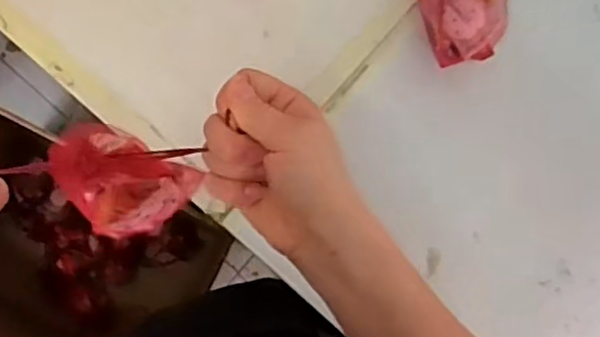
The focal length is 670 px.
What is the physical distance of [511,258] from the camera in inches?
25.67

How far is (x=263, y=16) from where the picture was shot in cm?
63.2

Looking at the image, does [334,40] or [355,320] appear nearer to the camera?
[355,320]

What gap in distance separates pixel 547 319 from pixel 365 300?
355mm

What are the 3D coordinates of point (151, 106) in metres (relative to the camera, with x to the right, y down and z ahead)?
(-0.139, -0.058, 0.615)

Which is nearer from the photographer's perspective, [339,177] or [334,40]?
[339,177]

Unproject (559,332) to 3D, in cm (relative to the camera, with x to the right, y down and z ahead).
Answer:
(24.6, 15.6, 65.4)

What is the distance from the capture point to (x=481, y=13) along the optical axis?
2.030 ft

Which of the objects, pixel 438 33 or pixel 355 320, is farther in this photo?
pixel 438 33

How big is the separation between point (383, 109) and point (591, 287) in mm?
257

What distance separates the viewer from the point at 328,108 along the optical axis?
2.098 feet

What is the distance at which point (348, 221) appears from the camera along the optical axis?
362mm

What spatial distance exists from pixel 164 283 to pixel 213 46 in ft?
2.61

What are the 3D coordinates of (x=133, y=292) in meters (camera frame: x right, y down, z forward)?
(-0.343, 0.254, 1.351)

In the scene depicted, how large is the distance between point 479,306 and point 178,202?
348 millimetres

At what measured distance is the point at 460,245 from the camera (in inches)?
25.43

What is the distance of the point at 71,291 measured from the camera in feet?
4.10

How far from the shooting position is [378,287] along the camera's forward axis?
1.201ft

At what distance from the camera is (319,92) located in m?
0.64

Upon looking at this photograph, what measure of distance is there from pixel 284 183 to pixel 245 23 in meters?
0.31

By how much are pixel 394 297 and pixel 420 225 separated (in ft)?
0.94
